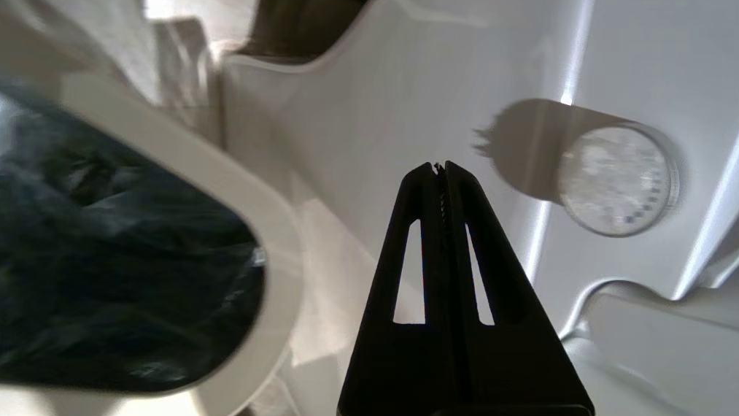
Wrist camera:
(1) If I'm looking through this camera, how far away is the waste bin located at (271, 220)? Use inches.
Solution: 11.4 inches.
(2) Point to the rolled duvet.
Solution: Not in view.
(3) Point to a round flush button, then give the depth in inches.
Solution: (618, 179), 7.2 inches
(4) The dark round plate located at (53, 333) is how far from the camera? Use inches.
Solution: Dark round plate not found.
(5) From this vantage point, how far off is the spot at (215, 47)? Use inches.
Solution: 23.0 inches.
